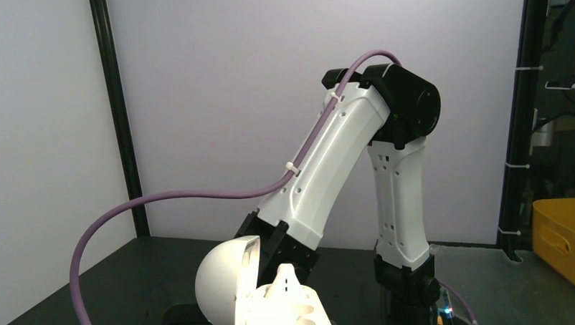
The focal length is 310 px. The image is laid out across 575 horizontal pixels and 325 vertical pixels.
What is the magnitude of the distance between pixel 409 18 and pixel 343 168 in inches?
20.77

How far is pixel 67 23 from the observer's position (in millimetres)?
745

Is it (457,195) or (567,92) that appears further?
(457,195)

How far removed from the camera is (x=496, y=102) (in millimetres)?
691

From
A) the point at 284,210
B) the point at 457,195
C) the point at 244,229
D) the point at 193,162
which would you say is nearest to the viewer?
the point at 284,210

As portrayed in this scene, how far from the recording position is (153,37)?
32.73 inches

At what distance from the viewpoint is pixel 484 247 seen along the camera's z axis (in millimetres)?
757

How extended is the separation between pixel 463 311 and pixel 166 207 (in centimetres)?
80.7

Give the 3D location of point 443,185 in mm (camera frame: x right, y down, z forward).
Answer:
(380, 57, 760)

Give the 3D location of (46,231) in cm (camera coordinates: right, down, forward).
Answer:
(-54.7, 15.7, 69.4)

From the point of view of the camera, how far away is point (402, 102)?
0.340 m

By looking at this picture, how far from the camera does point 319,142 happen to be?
325mm

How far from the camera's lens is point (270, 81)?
31.19 inches

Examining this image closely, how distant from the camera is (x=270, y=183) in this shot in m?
0.859

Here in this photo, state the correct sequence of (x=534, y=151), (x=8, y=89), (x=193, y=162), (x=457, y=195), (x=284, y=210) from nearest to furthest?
1. (x=284, y=210)
2. (x=8, y=89)
3. (x=534, y=151)
4. (x=457, y=195)
5. (x=193, y=162)

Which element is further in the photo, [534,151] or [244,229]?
[534,151]

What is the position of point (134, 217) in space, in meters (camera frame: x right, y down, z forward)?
(-0.477, 0.171, 0.961)

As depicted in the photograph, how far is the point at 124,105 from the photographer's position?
89.3 cm

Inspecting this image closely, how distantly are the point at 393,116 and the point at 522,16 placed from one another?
523 millimetres

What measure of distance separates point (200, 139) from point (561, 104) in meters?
0.843

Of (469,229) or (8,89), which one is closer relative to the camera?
(8,89)

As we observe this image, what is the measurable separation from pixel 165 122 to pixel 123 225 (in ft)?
1.106

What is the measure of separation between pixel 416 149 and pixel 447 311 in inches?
13.65
